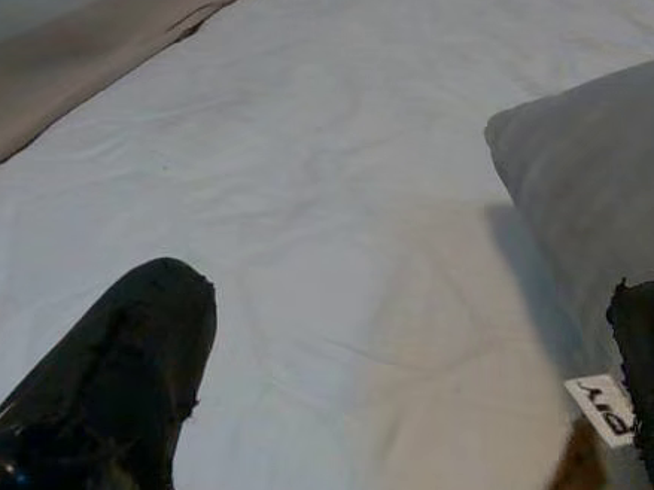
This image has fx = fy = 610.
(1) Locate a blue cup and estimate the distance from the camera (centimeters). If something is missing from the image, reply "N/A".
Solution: N/A
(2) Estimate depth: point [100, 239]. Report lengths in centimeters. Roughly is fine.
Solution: 40 cm.
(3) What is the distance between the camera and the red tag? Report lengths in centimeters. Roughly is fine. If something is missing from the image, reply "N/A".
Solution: N/A
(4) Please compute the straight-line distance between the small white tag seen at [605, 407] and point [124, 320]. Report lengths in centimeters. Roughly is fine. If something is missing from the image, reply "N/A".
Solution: 16 cm.
